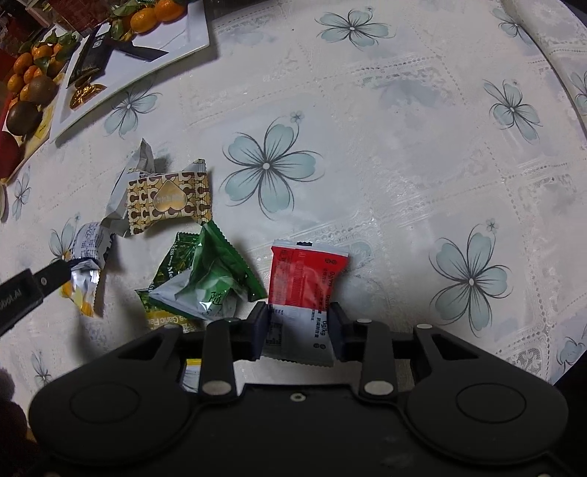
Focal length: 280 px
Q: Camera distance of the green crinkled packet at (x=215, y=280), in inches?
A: 6.7 in
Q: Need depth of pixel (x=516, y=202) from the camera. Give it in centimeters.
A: 17.5 cm
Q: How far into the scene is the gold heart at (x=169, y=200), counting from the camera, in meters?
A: 0.187 m
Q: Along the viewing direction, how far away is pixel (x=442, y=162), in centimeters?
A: 18.9 cm
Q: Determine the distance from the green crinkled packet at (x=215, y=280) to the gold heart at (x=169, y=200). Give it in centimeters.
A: 7.0 cm
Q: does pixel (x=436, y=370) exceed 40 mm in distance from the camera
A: yes
